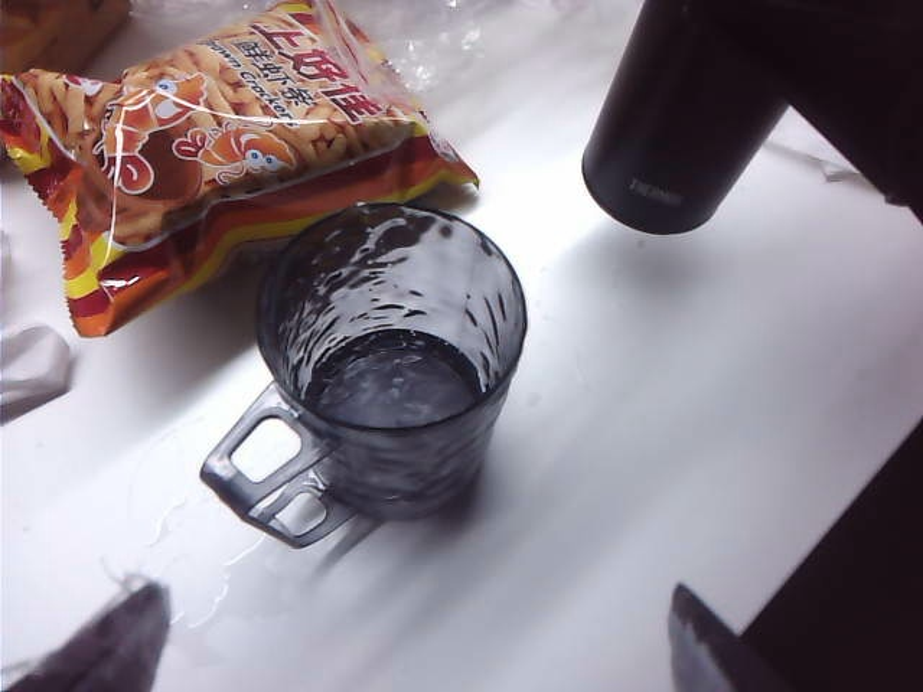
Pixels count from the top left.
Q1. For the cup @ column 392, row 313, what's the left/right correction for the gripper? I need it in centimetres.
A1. About 2.3 cm to the left, I think.

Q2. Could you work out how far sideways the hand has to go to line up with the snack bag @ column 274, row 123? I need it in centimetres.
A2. 7.2 cm to the left, more or less.

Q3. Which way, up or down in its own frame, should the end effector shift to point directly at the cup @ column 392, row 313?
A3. The gripper should go down.

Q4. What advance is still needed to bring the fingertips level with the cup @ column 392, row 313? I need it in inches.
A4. Around 6.2 in to go.

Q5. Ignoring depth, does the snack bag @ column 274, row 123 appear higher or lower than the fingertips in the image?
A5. The snack bag @ column 274, row 123 is higher in the image.

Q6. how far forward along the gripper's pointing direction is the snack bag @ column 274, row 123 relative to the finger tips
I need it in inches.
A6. 8.1 in from the fingertips.

